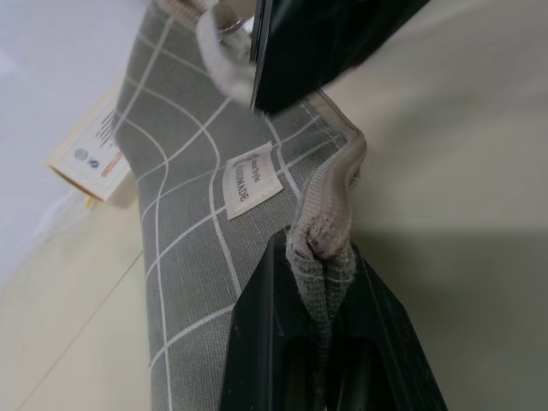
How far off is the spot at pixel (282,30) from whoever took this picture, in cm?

approx. 6.6 cm

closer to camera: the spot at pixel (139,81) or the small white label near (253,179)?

the small white label near (253,179)

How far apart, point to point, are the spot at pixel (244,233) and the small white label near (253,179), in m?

approx. 0.023 m

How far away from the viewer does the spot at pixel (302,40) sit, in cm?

approx. 6.7 cm

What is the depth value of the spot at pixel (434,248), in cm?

approx. 10.1 cm

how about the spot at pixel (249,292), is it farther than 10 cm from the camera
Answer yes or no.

no

